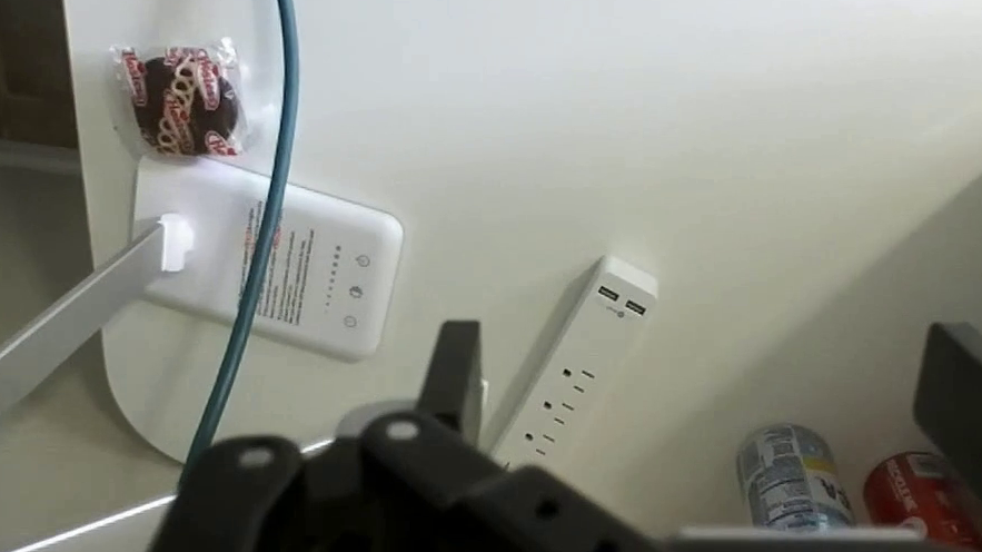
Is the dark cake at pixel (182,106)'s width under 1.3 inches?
nope

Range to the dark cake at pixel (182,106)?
roughly 0.505 meters

